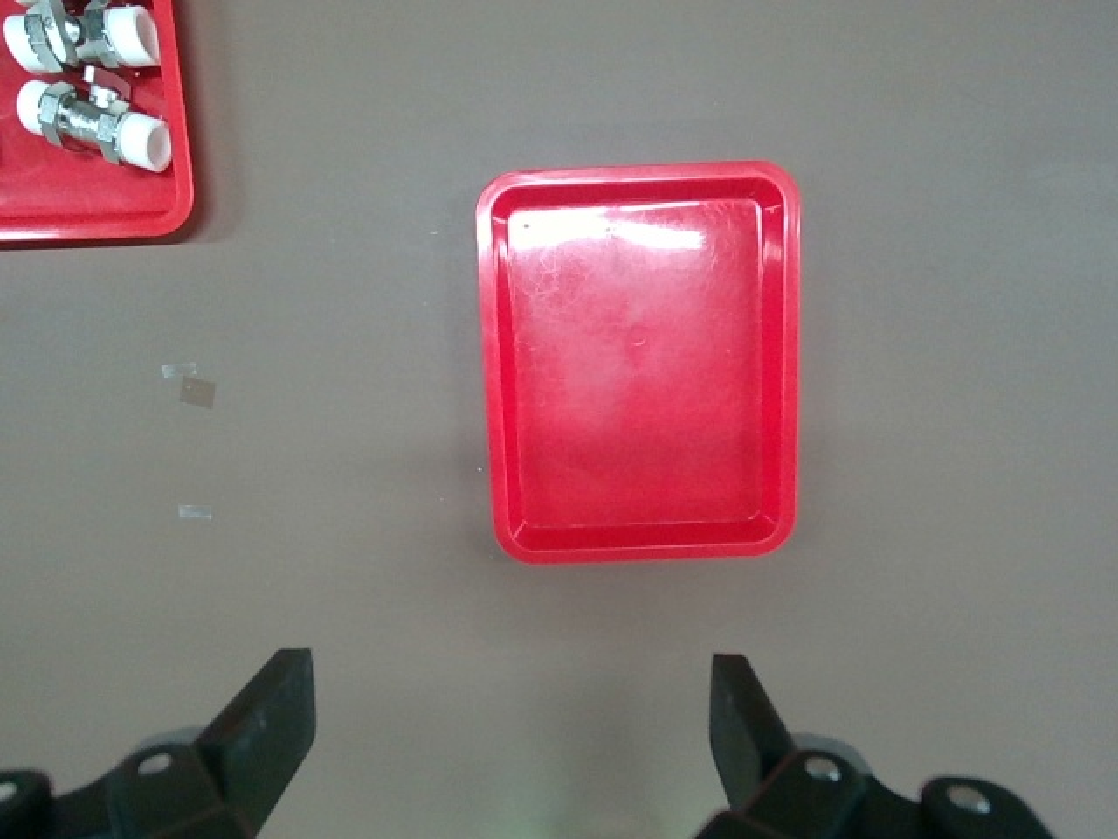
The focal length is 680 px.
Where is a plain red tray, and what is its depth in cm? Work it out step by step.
Pixel: (638, 387)
Edges: (635, 167), (652, 560)
Apparent size = √((652 − 635)² + (560 − 167)²) = 393 px
Real size ≈ 33.1 cm
Depth = focal length × real size / apparent size = 680 × 33.1 / 393 = 57.3 cm
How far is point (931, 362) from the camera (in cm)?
59.5
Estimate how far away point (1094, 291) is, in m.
0.58
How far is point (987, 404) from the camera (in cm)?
60.1
